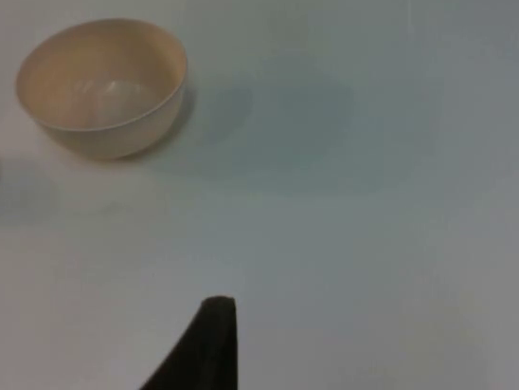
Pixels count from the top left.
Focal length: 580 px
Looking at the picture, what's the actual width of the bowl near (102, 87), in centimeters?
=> 14 centimeters
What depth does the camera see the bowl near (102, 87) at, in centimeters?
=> 57 centimeters
